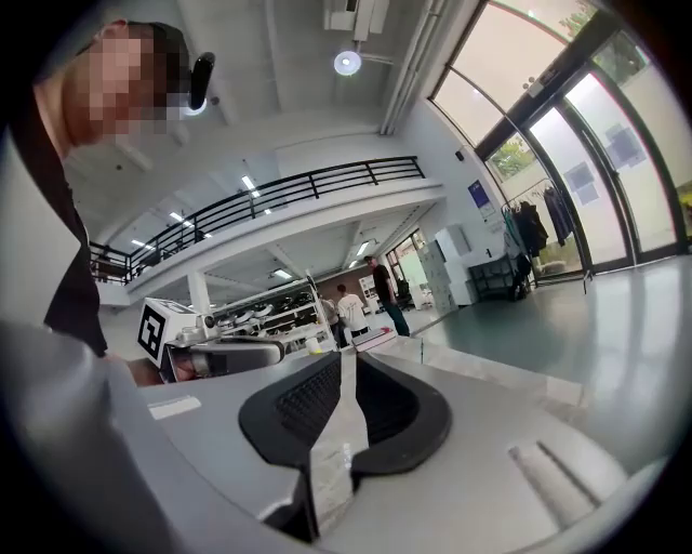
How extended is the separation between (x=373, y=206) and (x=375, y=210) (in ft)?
0.31

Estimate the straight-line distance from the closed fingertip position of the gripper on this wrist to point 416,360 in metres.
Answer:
0.70

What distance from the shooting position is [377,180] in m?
3.29

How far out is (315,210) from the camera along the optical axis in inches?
107.21

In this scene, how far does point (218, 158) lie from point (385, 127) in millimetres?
4583

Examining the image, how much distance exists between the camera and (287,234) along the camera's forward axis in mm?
2665

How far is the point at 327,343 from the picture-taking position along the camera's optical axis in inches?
112.44

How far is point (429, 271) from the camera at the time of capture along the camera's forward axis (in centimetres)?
401.9

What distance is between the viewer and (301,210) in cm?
267.8

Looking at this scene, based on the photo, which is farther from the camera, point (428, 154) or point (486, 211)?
point (428, 154)

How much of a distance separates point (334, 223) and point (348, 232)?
1.35m

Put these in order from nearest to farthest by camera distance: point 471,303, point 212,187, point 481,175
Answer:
point 481,175 → point 471,303 → point 212,187

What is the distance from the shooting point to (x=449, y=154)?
8.468 ft

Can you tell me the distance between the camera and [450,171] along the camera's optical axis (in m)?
2.76

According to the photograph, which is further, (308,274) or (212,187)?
(212,187)

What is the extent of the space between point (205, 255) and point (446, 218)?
16.809 feet

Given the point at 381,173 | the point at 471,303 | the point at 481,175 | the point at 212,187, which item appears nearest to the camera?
the point at 481,175

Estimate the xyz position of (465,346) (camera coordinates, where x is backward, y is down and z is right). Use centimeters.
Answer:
(-170.9, 95.0, 149.3)

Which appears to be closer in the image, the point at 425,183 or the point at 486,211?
the point at 486,211

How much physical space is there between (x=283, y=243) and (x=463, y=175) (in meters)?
4.04

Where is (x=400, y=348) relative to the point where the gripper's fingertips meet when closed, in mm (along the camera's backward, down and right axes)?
(-713, 366, 292)

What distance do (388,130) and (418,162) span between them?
1.29 m

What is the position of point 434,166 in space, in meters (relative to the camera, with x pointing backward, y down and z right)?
(-3.084, -2.438, 1.959)

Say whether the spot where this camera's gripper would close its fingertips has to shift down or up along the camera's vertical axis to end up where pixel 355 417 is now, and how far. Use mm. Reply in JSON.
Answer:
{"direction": "down", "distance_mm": 416}

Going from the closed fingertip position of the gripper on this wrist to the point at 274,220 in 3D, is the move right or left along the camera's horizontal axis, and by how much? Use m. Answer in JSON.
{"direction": "left", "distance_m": 1.278}

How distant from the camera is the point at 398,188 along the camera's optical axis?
9.738ft

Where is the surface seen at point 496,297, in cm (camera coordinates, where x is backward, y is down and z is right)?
(-256.6, 49.1, 296.2)
